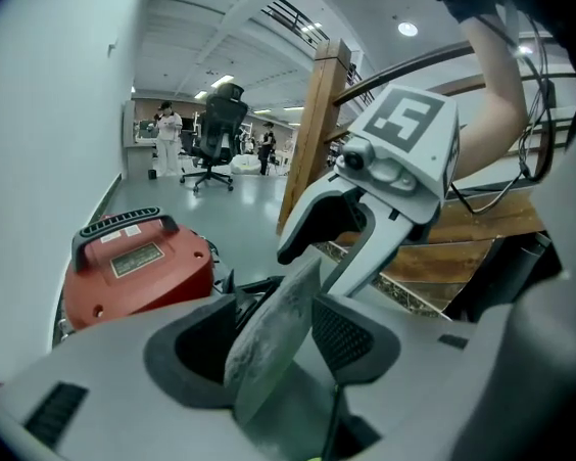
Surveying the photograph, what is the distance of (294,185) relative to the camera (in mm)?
931

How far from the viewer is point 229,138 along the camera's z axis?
1451 millimetres

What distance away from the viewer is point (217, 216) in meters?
1.149

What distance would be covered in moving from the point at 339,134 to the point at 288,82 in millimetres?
4170

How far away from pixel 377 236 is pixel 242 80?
209.67 inches

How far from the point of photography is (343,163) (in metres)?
0.140

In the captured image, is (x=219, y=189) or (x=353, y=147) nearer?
(x=353, y=147)

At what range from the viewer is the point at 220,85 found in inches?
41.78

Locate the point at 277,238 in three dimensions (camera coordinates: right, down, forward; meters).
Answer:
(-0.075, 0.058, 1.080)

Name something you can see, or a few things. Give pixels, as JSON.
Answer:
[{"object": "disc", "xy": [280, 310]}]

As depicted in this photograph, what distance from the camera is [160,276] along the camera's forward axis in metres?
0.125

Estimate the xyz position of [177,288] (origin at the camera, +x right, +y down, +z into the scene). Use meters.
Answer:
(-0.105, 0.058, 0.123)

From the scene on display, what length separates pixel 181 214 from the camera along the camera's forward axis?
40.84 inches

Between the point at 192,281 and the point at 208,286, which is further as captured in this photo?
the point at 208,286

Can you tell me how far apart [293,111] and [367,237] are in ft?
19.146

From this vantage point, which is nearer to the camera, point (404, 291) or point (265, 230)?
point (404, 291)

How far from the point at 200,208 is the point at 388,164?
1.390m

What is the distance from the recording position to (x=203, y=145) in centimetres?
132.2
